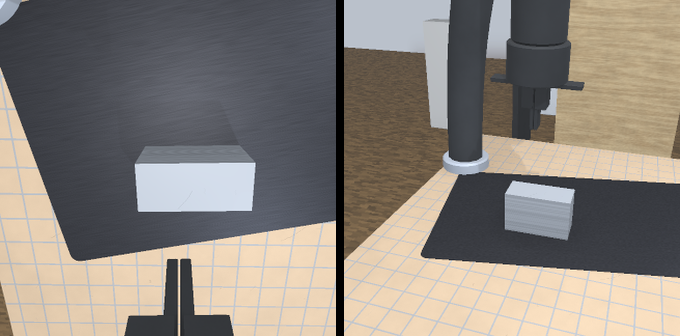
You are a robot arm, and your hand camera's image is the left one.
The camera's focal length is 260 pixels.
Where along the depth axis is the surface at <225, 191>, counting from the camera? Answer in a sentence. I'd estimate 21 centimeters.
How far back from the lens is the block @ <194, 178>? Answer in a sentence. I'd estimate 21 centimeters.
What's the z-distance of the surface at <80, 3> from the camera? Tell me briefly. 23 centimeters or so.
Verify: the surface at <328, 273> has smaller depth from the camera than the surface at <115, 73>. No
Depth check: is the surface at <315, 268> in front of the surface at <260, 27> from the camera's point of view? No
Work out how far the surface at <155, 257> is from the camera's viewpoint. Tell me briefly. Somewhere near 30 centimeters.
